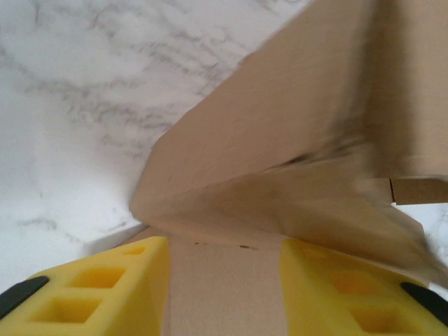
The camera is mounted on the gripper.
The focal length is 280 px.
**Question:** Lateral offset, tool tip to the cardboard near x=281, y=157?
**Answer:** 1.1 centimeters right

